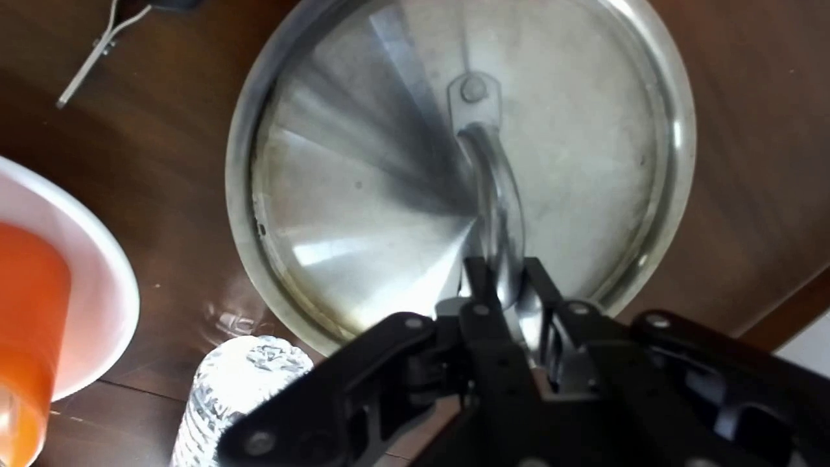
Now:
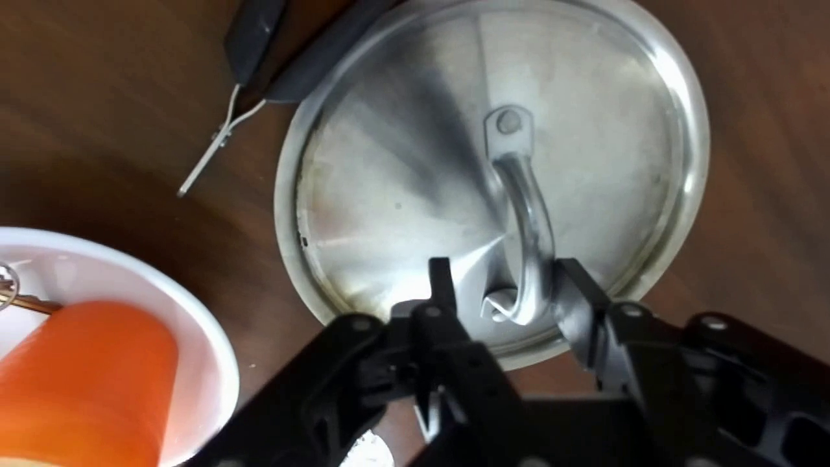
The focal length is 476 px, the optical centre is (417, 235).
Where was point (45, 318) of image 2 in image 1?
out of view
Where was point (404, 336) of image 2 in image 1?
on the gripper
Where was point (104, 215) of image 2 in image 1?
out of view
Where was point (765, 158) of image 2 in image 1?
hidden
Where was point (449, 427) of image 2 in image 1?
on the gripper
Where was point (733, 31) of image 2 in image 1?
out of view
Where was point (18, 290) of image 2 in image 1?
out of view
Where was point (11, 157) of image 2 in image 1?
out of view
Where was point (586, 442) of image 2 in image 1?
on the gripper
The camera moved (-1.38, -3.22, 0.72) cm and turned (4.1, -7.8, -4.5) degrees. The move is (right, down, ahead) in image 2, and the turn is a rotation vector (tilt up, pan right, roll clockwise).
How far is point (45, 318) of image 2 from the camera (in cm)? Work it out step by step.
Same point in image 1: out of view, so can't triangulate
Depth ≈ 20.3 cm
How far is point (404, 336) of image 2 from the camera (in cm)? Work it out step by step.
Same point in image 1: it moves with the camera, so can't triangulate
Depth ≈ 12.4 cm
